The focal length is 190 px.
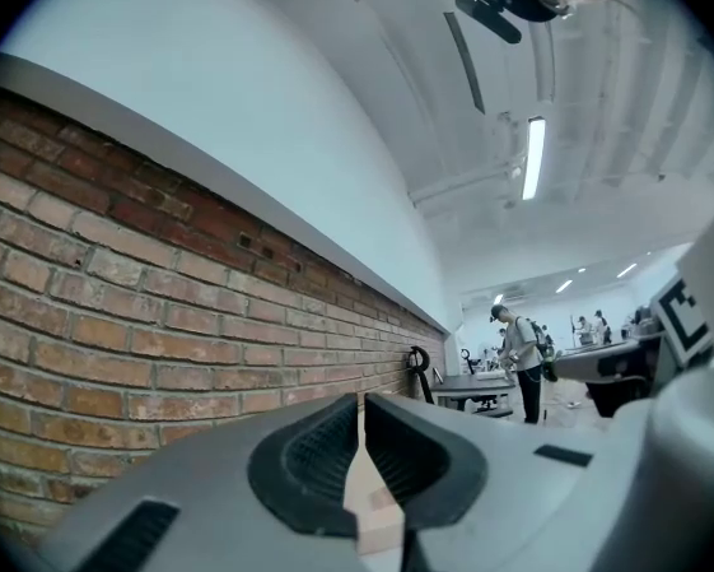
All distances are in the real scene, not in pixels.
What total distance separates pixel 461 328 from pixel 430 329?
4.752 feet

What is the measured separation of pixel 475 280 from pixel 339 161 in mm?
3141

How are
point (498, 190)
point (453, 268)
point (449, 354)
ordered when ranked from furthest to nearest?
point (453, 268), point (449, 354), point (498, 190)

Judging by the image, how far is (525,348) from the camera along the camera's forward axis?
1.665 metres

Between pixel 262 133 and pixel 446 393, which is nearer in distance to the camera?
pixel 262 133

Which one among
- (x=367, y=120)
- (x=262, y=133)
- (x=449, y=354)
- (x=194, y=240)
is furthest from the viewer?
(x=449, y=354)

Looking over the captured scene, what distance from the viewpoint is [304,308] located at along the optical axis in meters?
0.612

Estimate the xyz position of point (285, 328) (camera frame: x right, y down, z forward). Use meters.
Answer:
(-0.208, 0.122, 0.529)

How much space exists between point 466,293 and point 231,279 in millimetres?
3505

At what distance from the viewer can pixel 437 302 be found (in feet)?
7.036

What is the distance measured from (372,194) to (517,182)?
7.761 feet

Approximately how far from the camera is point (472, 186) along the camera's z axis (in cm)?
184.4

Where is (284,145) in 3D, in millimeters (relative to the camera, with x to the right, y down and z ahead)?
(-209, -410, 470)

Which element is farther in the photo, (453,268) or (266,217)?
(453,268)

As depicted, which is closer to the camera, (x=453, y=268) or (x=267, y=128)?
(x=267, y=128)

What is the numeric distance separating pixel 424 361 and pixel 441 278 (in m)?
2.085

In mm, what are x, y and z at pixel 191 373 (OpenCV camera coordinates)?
(-333, 172, 289)

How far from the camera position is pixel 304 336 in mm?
581

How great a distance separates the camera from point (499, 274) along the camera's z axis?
2.819 meters

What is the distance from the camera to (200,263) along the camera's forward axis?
361 millimetres

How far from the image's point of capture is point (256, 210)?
443 millimetres

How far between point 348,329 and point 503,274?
3.238m

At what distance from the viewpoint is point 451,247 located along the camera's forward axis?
11.045 ft
